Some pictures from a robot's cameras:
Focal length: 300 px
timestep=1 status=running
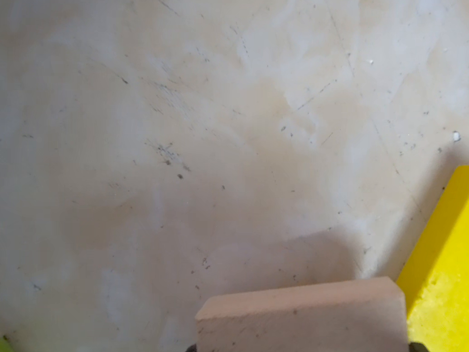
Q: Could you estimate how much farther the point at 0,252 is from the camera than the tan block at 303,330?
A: Depth difference is 3.2 centimeters.
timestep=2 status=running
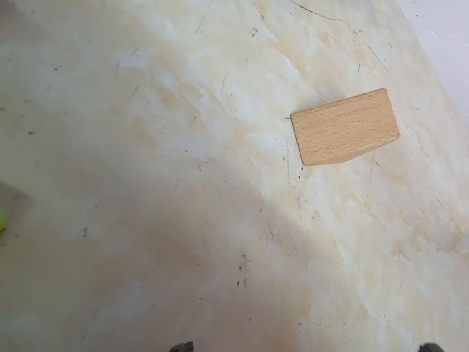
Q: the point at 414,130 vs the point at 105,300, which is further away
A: The point at 414,130 is more distant.
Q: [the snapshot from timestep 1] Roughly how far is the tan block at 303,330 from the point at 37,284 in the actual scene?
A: Around 8.4 centimeters, point to point.
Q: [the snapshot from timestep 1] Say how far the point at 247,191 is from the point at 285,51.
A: Around 4.5 centimeters.
